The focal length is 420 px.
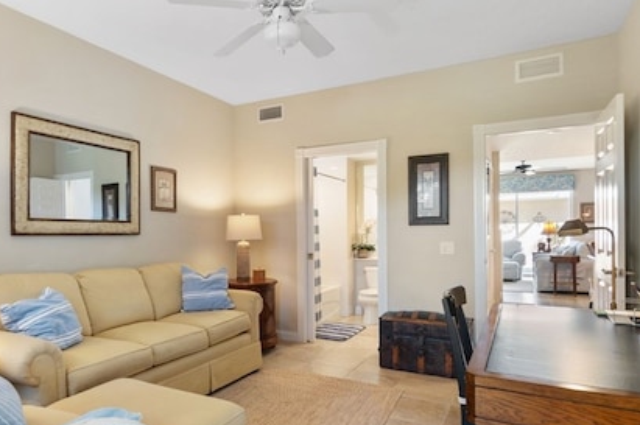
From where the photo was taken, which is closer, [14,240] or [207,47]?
[14,240]

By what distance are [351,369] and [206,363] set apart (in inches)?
54.4

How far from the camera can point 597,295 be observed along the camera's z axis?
3674 millimetres

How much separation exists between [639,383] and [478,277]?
2704 mm

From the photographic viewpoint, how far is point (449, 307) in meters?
2.05

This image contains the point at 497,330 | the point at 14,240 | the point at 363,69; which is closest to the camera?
the point at 497,330

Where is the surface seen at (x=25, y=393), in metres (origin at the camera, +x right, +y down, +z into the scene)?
(-1.50, 0.92, 1.91)

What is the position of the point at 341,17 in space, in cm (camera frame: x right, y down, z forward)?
(13, -139, 313)

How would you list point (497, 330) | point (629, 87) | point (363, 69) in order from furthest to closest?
point (363, 69) > point (629, 87) > point (497, 330)

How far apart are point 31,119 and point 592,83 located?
4.39 meters

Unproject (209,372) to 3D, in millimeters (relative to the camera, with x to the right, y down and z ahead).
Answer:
(-849, 1220, 3042)

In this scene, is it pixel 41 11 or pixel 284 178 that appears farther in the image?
pixel 284 178

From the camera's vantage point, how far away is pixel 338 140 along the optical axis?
4631 mm

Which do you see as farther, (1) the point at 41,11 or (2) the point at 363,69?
(2) the point at 363,69

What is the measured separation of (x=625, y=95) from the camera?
3.51m

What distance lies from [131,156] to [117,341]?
175cm

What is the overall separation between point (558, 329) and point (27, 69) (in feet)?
12.0

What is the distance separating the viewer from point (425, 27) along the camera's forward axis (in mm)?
3401

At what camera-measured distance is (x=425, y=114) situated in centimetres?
432

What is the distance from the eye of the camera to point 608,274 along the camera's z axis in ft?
10.6

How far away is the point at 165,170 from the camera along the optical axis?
13.2ft

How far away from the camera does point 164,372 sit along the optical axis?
8.67ft

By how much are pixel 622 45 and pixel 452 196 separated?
1631 millimetres
